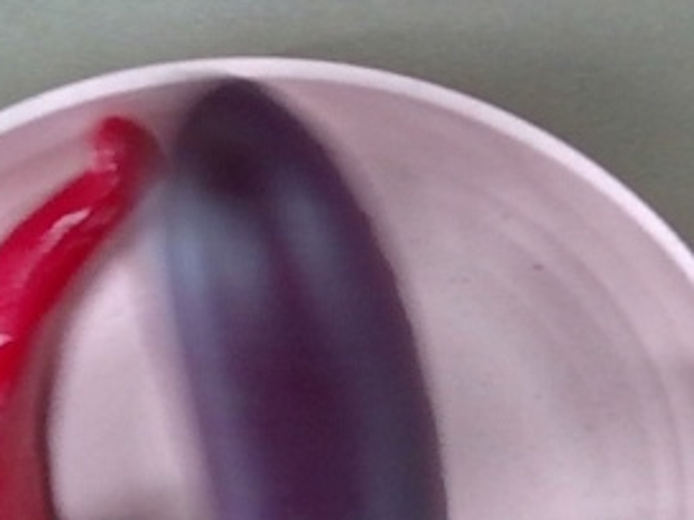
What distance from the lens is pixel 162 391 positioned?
0.192 m

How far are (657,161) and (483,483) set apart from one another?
7.3 cm

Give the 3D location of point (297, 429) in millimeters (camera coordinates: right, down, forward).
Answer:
(-8, 27, 155)

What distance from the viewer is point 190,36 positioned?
0.601ft

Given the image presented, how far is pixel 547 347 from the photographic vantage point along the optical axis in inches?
7.55

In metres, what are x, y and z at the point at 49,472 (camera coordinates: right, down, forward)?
(-0.059, 0.043, 0.195)

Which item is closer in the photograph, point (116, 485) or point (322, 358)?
point (322, 358)

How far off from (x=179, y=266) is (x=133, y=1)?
5.3 centimetres

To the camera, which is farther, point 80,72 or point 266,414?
point 80,72

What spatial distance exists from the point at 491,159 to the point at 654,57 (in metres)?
0.043

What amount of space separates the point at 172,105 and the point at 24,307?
0.044 meters

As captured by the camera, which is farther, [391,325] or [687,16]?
[687,16]

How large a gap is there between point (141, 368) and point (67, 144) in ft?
0.156

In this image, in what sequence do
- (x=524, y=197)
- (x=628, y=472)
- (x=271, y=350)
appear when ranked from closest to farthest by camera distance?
(x=271, y=350) → (x=524, y=197) → (x=628, y=472)

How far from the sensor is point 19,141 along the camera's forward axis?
16.1cm

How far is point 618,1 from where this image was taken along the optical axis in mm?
185

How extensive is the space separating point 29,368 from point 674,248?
0.116 meters

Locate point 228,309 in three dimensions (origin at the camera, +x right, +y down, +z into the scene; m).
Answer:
(-0.018, 0.008, 0.153)

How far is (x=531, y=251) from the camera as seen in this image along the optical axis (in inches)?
7.21

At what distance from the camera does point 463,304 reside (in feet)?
0.625

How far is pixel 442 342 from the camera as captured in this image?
19.3 cm

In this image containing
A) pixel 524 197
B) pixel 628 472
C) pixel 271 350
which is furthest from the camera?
pixel 628 472

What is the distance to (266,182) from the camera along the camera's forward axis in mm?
157
